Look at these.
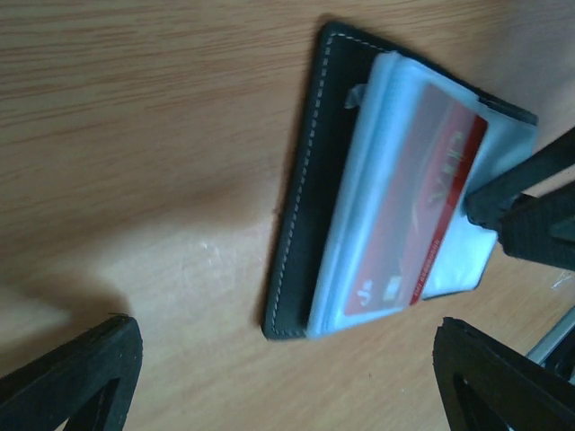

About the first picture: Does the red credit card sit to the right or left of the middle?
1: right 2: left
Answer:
1: right
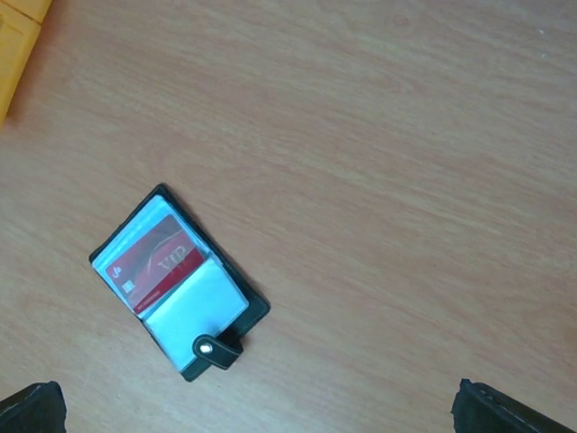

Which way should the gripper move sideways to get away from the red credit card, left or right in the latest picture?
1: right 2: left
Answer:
1: right
